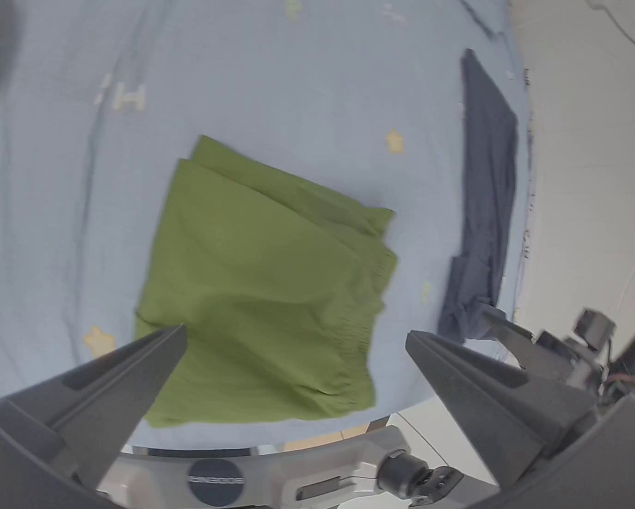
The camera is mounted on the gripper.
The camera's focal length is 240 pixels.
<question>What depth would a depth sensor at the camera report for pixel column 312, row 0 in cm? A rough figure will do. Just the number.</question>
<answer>21</answer>
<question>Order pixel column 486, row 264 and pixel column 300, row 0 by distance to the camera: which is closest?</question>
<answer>pixel column 300, row 0</answer>
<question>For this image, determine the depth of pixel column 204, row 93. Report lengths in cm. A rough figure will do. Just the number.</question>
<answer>18</answer>
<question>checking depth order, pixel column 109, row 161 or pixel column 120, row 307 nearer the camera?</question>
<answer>pixel column 109, row 161</answer>
